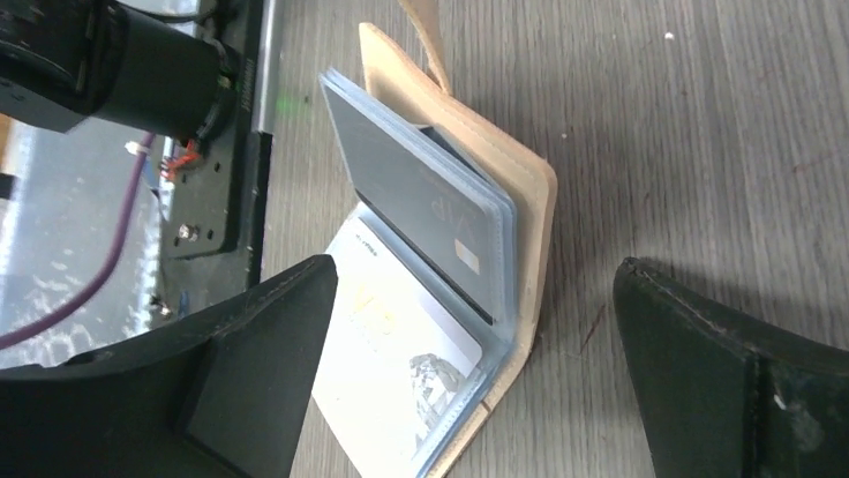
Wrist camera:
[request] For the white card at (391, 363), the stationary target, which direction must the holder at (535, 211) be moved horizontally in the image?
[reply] left
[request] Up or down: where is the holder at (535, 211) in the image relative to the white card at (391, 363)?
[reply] up
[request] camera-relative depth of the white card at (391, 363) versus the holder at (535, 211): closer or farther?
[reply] farther
